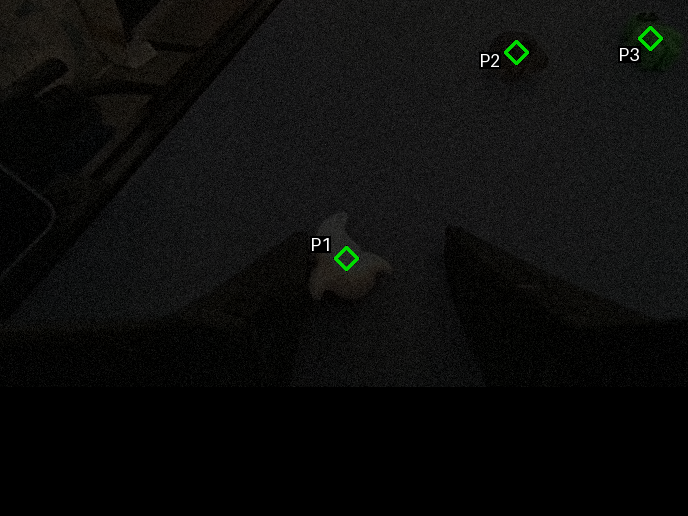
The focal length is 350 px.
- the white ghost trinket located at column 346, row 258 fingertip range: 1 cm.
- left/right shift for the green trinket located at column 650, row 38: Right: 13 cm.
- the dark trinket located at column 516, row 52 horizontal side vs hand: Right.
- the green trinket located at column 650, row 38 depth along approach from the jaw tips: 8 cm.
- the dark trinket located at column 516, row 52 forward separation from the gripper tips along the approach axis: 7 cm.
